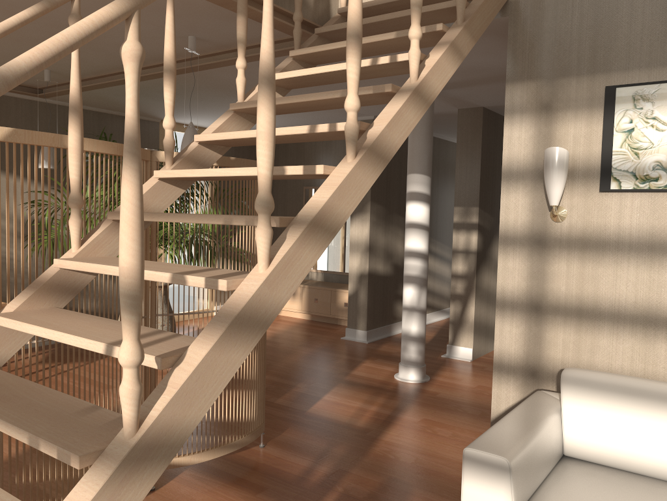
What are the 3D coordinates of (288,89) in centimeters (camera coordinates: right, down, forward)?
(-23, -83, 300)

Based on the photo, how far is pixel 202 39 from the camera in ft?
12.3

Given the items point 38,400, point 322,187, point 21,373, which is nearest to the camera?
point 38,400

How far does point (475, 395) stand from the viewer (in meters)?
4.46

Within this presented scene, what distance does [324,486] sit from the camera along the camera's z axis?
115 inches

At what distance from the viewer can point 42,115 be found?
18.3ft

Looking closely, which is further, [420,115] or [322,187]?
[420,115]

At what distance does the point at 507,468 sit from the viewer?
191 centimetres

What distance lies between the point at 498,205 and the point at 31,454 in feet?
15.8

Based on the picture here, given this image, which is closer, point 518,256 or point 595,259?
point 595,259

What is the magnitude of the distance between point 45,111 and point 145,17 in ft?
9.25

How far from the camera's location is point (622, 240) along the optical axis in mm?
2692

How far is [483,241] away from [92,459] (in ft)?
15.8

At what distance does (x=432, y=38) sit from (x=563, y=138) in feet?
2.68

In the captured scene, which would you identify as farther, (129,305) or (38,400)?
(38,400)

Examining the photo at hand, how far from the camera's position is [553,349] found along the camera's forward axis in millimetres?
2891

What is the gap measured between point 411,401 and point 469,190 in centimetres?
220

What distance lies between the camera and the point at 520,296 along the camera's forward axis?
298 centimetres

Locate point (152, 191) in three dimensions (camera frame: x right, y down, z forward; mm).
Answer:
(-739, -240, 2354)

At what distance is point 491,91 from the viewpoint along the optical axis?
4731 mm

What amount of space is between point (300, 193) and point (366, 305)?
2433 millimetres

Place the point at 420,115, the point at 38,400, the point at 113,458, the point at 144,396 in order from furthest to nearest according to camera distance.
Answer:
the point at 144,396
the point at 420,115
the point at 38,400
the point at 113,458

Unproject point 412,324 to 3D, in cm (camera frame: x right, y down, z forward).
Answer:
(65, 61, 477)
